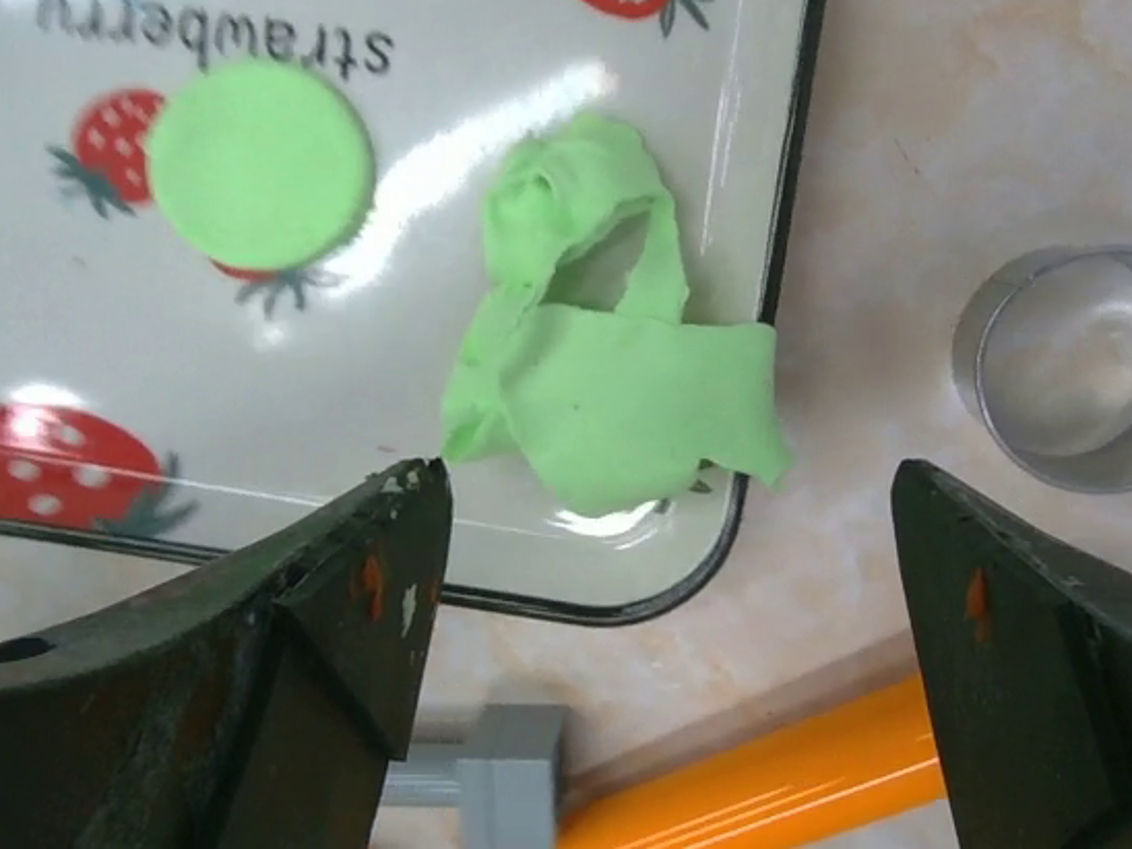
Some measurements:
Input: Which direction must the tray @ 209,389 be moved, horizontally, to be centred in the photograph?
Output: Right
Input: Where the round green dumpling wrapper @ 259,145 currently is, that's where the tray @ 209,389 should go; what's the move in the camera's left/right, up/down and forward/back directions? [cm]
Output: Right: 2.4 cm, up: 7.4 cm, back: 1.7 cm
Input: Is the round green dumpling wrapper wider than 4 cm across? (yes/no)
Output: Yes
